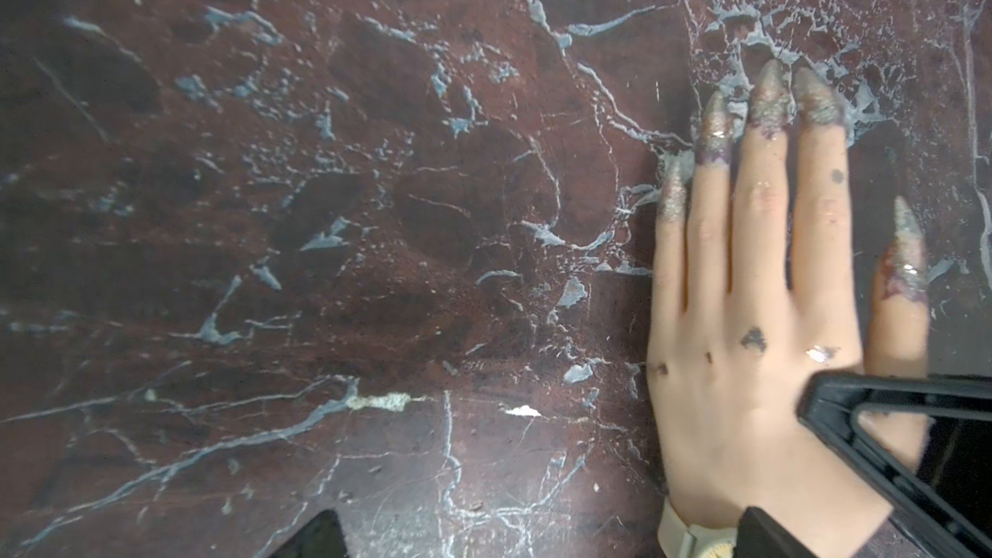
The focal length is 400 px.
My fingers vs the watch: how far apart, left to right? From here, 2 inches right.
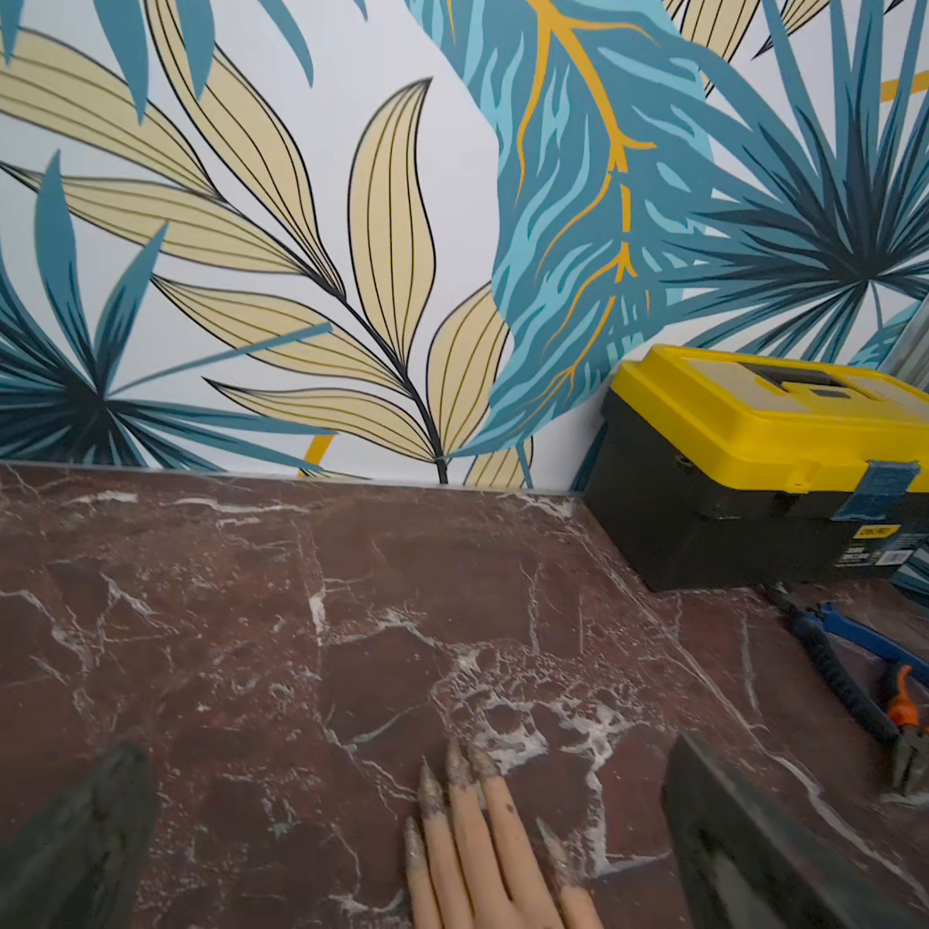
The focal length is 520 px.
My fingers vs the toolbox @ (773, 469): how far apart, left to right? From here, 11 inches right.
